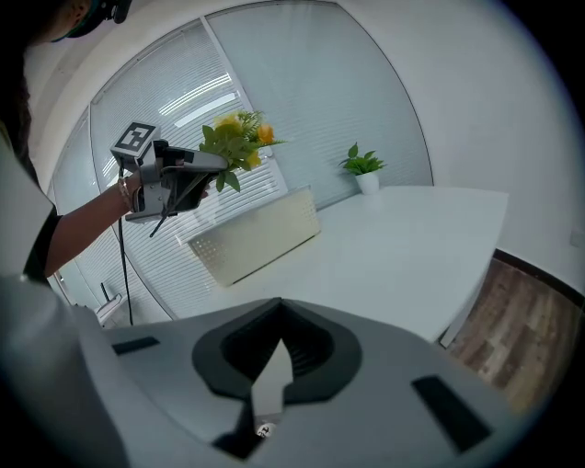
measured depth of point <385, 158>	25.7 inches
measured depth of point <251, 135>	8.3 inches
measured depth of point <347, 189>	26.4 inches
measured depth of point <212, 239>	10.6 inches
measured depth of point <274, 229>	13.0 inches
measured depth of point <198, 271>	26.2 inches
